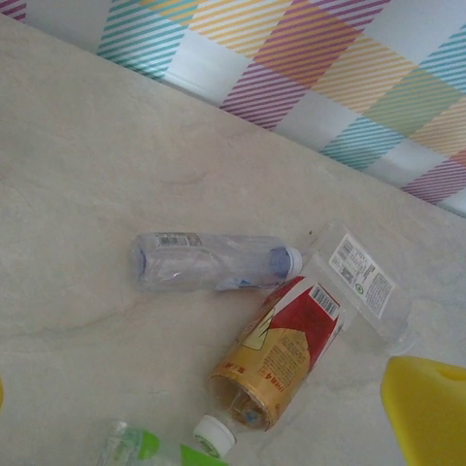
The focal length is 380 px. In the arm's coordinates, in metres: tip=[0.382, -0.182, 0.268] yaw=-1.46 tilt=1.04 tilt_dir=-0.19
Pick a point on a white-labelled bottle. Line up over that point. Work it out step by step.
White-labelled bottle: at (363, 285)
Where the gripper would land: (43, 427)
Error right in the image ~ 0.307 m
Error up in the image ~ 0.141 m
Image right, in the arm's axes = (cos(yaw), sin(yaw)) = (cos(-1.46), sin(-1.46)) = (0.111, -0.994)
Image up, in the arm's axes = (-sin(yaw), cos(yaw)) = (0.994, 0.111)
Move = error right * image right + error up * image up = 0.307 * (0.111, -0.994) + 0.141 * (0.994, 0.111) = (0.174, -0.290) m
Target = tip + move = (0.382, -0.182) + (0.174, -0.290) = (0.556, -0.472) m
Length of the move = sqrt(0.174**2 + (-0.290)**2) = 0.338 m
Lined up before moving (within 0.02 m)? 0.338 >= 0.02, so no
